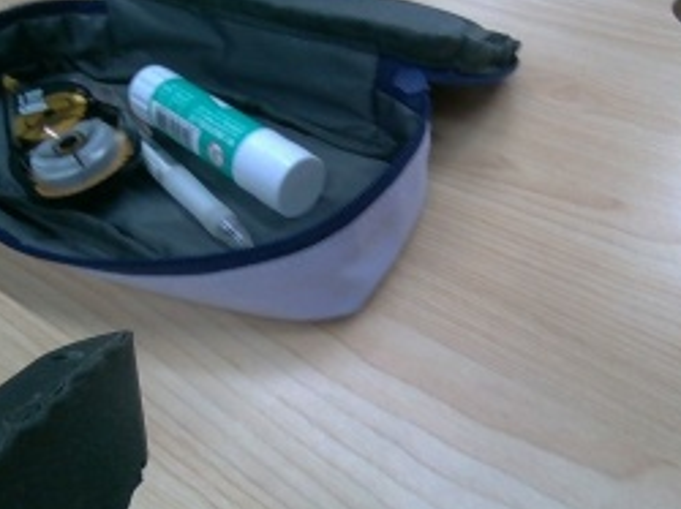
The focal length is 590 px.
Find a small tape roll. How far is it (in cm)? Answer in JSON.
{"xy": [64, 140], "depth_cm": 23.0}
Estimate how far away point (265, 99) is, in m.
0.267
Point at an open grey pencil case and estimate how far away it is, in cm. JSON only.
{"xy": [219, 259], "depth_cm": 18.0}
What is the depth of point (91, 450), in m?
0.075
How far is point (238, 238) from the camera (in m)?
0.220
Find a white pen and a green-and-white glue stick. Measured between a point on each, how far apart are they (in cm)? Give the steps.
White pen: at (194, 194), depth: about 22.7 cm
Green-and-white glue stick: at (222, 137), depth: about 22.8 cm
Gap in the image plane: about 2.4 cm
Depth gap = 22.8 - 22.7 = 0.1 cm
Straight-line distance = sqrt(gap in the image plane^2 + depth gap^2) = sqrt(2.4^2 + 0.1^2) = 2.4 cm
